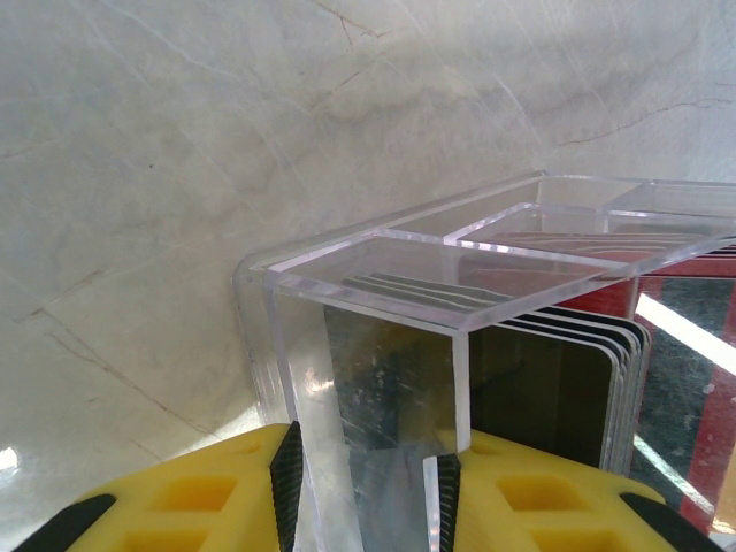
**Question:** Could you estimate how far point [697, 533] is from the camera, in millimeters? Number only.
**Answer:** 55

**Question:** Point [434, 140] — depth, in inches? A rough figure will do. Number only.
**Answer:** 4

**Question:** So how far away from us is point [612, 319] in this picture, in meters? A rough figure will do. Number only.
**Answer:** 0.07

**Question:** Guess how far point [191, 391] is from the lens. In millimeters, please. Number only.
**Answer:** 92

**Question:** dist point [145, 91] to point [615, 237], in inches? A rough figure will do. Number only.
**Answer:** 4

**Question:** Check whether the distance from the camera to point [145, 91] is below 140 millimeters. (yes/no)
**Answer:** yes

